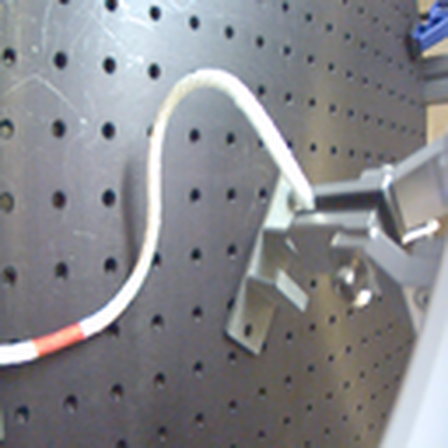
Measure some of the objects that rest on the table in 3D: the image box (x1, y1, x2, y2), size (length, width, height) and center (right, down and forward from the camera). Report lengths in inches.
metal bracket: [228, 178, 308, 354], [3.2, 1.2, 1.1], [1.3, 0.8, 8.6] in

